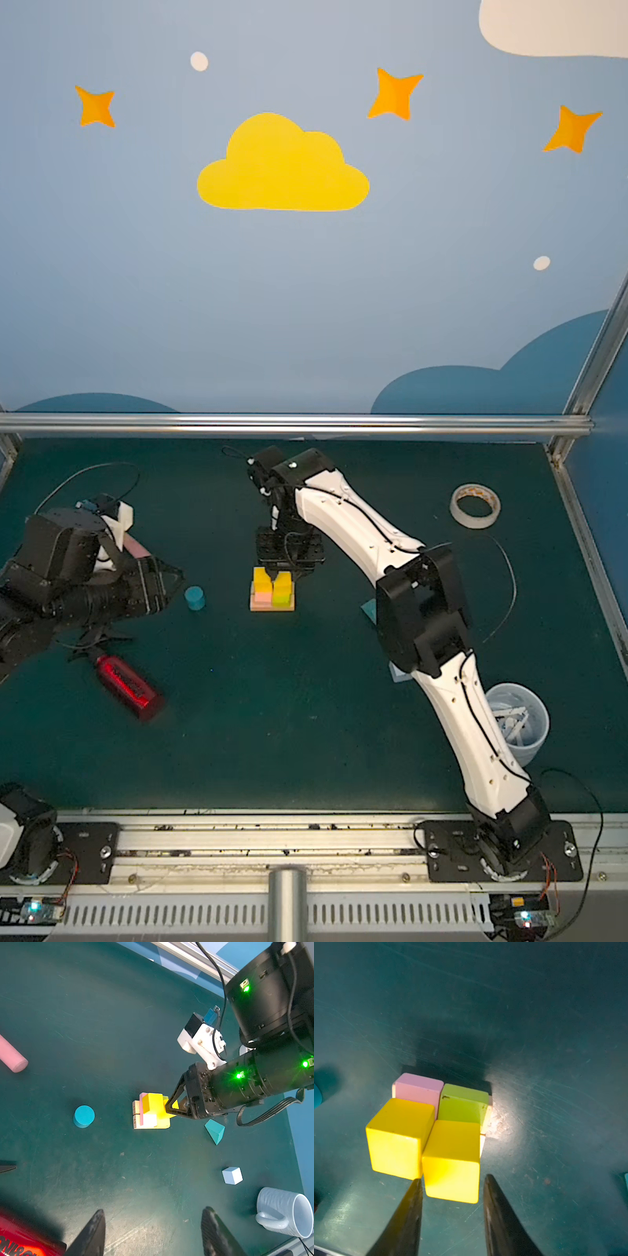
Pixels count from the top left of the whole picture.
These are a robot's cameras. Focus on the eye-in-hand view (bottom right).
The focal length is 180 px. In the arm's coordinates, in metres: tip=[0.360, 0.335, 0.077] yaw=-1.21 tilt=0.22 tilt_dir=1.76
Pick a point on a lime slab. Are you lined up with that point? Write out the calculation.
Lime slab: at (462, 1104)
Where the gripper would land: (446, 1184)
Gap right in the picture: about 0.004 m
Gap up in the picture: about 0.030 m
Picture right, in the arm's axes = (cos(yaw), sin(yaw)) = (cos(-1.21), sin(-1.21)) = (0.353, -0.936)
Picture up, in the arm's axes = (-sin(yaw), cos(yaw)) = (0.936, 0.353)
Move = gap right * picture right + gap up * picture up = 0.004 * (0.353, -0.936) + 0.030 * (0.936, 0.353) = (0.029, 0.007) m
Target = tip + move = (0.360, 0.335) + (0.029, 0.007) = (0.389, 0.342) m
Distance to move = sqrt(0.029^2 + 0.007^2) = 0.030 m
Lined up (within 0.02 m)? 0.030 >= 0.02, so no
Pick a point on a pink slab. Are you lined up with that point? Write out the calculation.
Pink slab: at (419, 1089)
Where the gripper would land: (446, 1184)
Gap right in the picture: about -0.023 m
Gap up in the picture: about 0.038 m
Picture right, in the arm's axes = (cos(yaw), sin(yaw)) = (cos(-1.21), sin(-1.21)) = (0.353, -0.936)
Picture up, in the arm's axes = (-sin(yaw), cos(yaw)) = (0.936, 0.353)
Move = gap right * picture right + gap up * picture up = -0.023 * (0.353, -0.936) + 0.038 * (0.936, 0.353) = (0.027, 0.035) m
Target = tip + move = (0.360, 0.335) + (0.027, 0.035) = (0.387, 0.370) m
Distance to move = sqrt(0.027^2 + 0.035^2) = 0.044 m
Lined up (within 0.02 m)? 0.044 >= 0.02, so no
